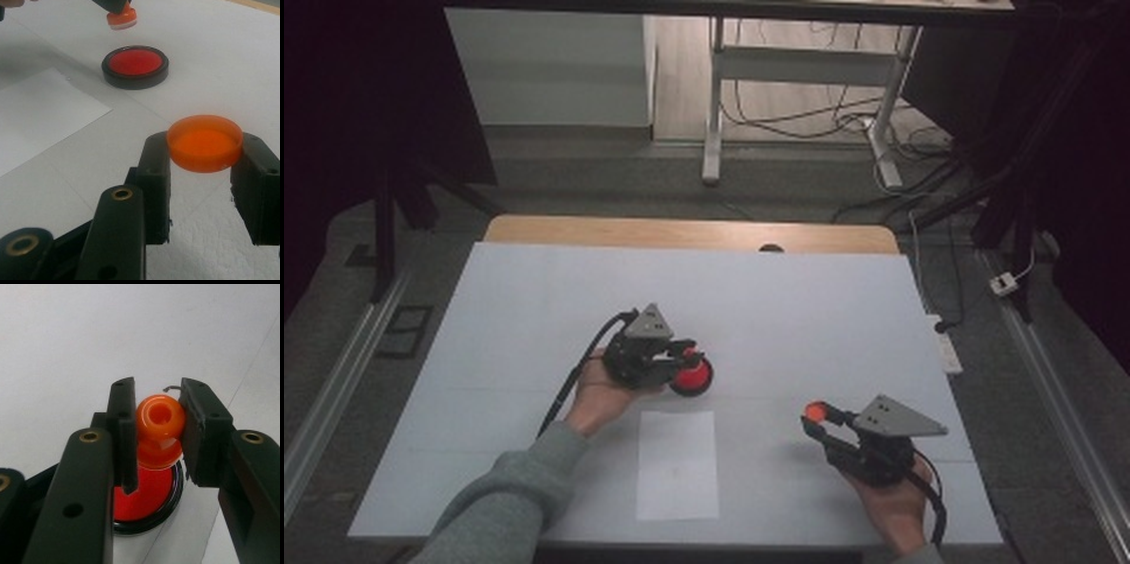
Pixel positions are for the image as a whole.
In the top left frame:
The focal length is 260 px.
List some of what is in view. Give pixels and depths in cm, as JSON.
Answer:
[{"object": "shallow orange cap", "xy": [204, 141], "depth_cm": 9.8}]

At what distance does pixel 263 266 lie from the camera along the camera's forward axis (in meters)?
0.130

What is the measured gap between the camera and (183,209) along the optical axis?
0.524ft

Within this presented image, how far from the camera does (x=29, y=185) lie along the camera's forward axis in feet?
0.610

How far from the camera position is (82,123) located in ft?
0.740

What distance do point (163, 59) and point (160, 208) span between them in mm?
221

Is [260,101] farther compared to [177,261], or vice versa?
[260,101]

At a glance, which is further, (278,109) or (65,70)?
(65,70)

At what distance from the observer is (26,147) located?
0.212m

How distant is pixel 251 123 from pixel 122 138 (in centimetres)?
10.7

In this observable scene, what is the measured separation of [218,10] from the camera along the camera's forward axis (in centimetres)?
39.3

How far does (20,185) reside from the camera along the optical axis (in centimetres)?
18.7

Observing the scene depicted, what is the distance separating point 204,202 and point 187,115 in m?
0.086

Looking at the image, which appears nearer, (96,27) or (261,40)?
(261,40)

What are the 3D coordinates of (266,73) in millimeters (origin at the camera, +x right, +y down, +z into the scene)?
(136, -72, 259)

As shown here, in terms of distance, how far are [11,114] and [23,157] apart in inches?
2.25

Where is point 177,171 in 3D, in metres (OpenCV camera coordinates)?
(0.027, 0.022, 0.181)

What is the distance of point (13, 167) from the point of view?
0.199m
